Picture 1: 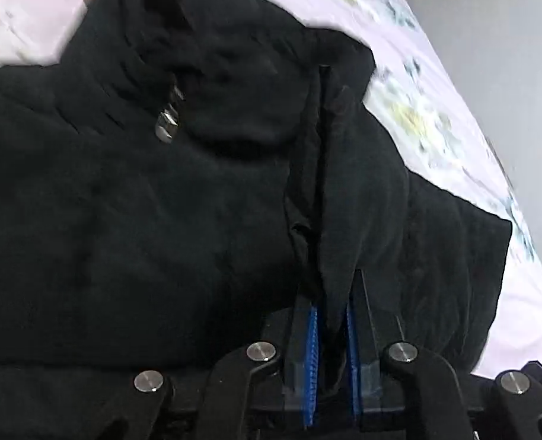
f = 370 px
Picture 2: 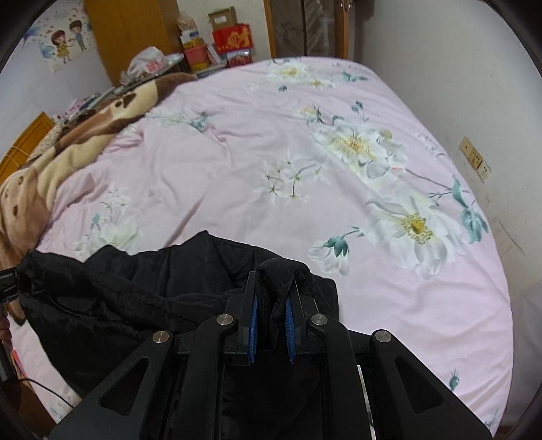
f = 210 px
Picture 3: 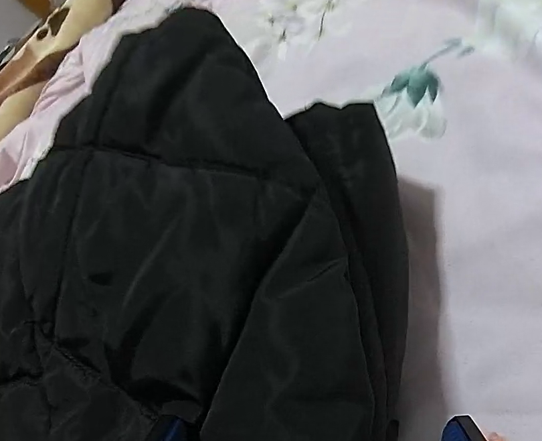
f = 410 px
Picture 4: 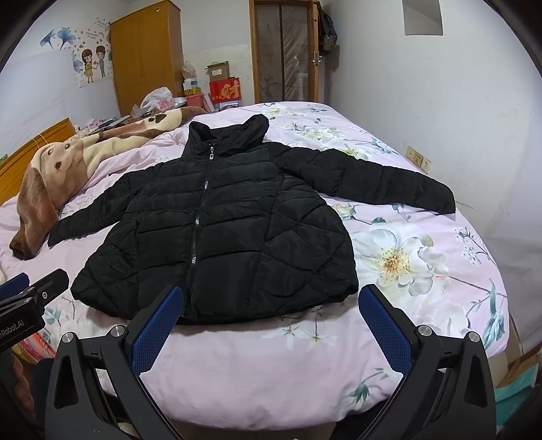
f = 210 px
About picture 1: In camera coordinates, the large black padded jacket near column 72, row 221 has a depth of 0.205 metres.
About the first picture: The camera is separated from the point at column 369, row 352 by 0.084 metres.
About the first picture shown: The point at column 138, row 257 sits 0.221 metres from the camera.
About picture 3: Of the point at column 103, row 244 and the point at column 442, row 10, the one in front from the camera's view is the point at column 103, row 244.
